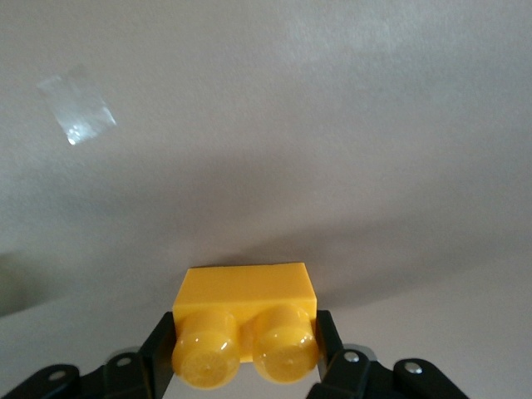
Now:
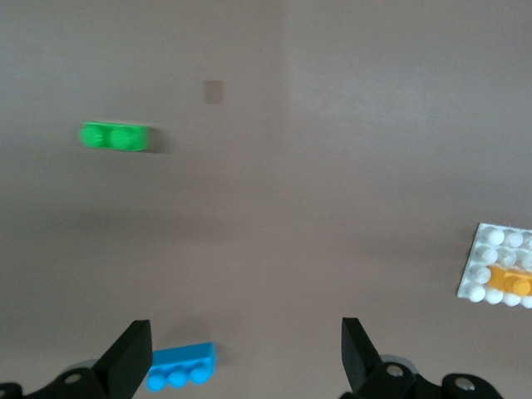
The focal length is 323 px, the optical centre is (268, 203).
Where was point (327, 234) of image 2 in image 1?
[499, 322]
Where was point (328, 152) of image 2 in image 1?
[442, 132]
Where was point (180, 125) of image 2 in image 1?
[42, 225]
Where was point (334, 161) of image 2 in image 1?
[465, 149]
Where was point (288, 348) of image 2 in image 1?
out of view
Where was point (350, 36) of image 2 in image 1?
out of view
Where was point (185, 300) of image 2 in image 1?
out of view
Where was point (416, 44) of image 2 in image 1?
out of view
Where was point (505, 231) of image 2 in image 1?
out of view
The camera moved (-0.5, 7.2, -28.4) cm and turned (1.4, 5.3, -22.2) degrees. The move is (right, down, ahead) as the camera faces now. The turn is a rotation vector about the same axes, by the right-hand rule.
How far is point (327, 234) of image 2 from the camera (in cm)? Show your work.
In image 1: (499, 322)
Lens distortion: small
Corrected for the turn = (499, 322) rotated by (-1.4, -5.3, 22.2) degrees = (400, 395)
Shift in y = 395 − 234 = 161 px
Pixels from centre = 395 − 203 = 192 px
Depth = (focal length × move down − pixels from centre × move ahead) / shift = (323 × 7.2 − 192 × (-28.4)) / 161 = (2325.6 − (-5452.8)) / 161 = 7778.4 / 161 = 48.3 cm
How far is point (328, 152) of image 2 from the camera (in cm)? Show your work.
In image 1: (442, 132)
Lens distortion: small
Corrected for the turn = (442, 132) rotated by (-1.4, -5.3, 22.2) degrees = (417, 205)
Shift in x = 417 − 328 = 89 px
Pixels from centre = 417 − 268 = 149 px
Depth = (focal length × move right − pixels from centre × move ahead) / shift = (323 × (-0.5) − 149 × (-28.4)) / 89 = (-161.5 − (-4231.6)) / 89 = 4070.1 / 89 = 45.7 cm
